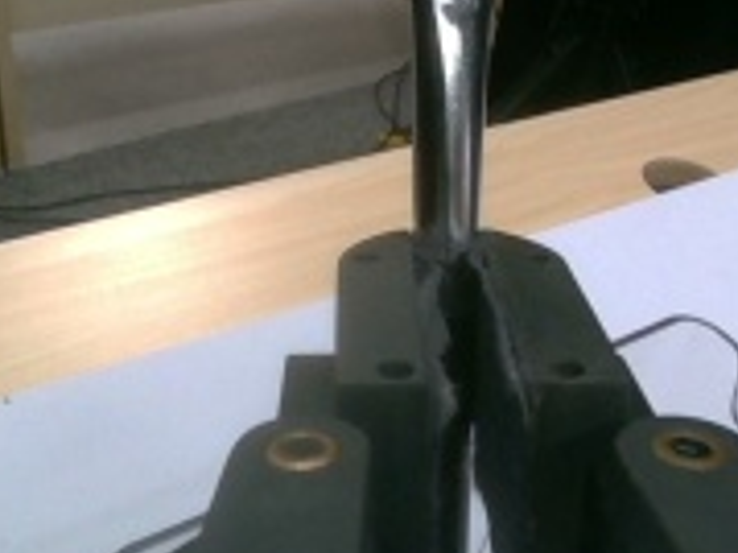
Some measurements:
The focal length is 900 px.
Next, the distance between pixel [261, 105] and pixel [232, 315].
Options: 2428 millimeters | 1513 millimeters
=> 1513 millimeters
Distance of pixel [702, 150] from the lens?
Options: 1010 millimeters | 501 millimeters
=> 501 millimeters
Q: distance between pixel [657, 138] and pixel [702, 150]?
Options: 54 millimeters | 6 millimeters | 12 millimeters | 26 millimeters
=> 26 millimeters
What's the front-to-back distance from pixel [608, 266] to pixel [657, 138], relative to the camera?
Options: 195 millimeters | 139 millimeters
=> 139 millimeters
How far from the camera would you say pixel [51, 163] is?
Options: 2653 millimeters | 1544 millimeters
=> 1544 millimeters
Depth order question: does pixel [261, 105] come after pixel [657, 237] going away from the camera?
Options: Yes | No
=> Yes
